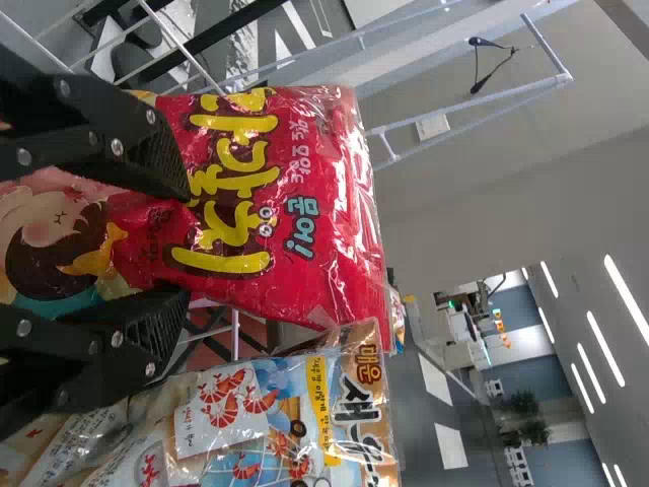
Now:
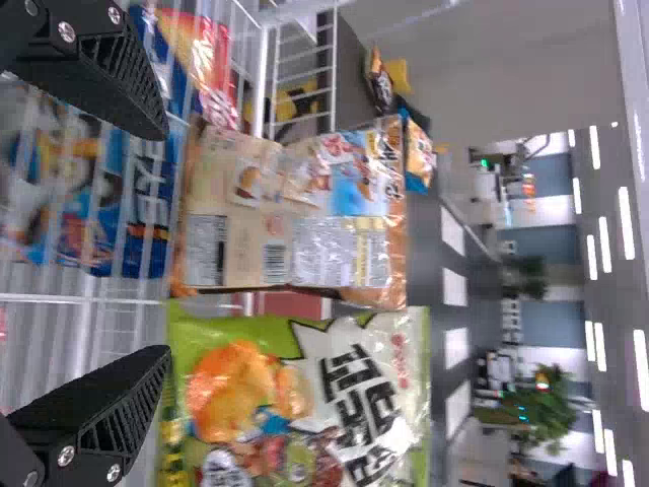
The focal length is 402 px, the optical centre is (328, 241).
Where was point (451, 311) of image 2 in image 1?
[454, 475]
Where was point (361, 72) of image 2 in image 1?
hidden
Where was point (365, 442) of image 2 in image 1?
out of view
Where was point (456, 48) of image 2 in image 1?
[406, 199]
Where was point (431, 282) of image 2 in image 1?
[424, 443]
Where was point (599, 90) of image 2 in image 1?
[553, 224]
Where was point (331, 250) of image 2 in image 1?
out of view
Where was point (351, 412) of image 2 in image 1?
out of view
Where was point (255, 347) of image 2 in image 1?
out of view
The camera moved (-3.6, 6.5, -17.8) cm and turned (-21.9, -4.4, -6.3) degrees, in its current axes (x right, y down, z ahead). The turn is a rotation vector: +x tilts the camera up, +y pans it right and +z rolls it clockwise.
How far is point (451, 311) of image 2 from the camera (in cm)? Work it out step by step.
Match in image 1: (454, 475)
Lens distortion: small
Without the rotation = (454, 475) rotated by (21.9, 4.4, 6.3) degrees = (454, 315)
Parallax in y = 315 − 311 = 4 px, too small to triangulate
Depth ≈ 594.5 cm
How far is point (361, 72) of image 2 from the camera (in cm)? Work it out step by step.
Match in image 1: hidden, so can't triangulate
Depth ≈ 126.1 cm
